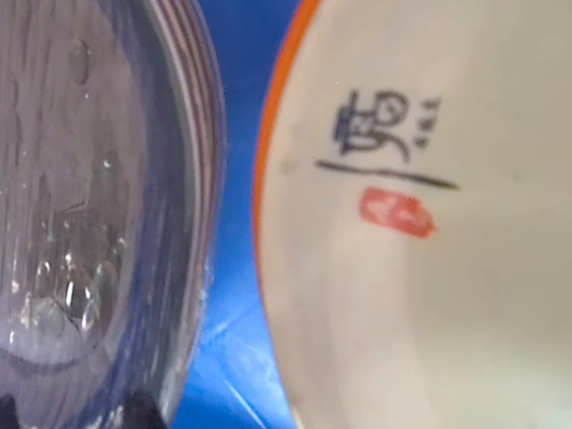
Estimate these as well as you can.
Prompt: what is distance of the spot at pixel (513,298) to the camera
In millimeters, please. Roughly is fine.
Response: roughly 105 mm

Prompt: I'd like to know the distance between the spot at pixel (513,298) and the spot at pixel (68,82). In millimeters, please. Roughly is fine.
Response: roughly 88 mm

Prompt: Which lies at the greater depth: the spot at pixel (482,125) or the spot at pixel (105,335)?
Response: the spot at pixel (105,335)

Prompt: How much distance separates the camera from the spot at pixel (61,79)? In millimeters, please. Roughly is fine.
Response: roughly 128 mm

